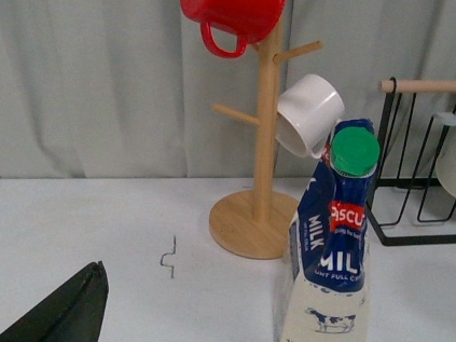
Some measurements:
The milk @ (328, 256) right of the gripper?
yes
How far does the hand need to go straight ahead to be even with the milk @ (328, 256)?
roughly 14.1cm
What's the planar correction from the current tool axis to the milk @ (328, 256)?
right by 5.2cm / down by 11.8cm
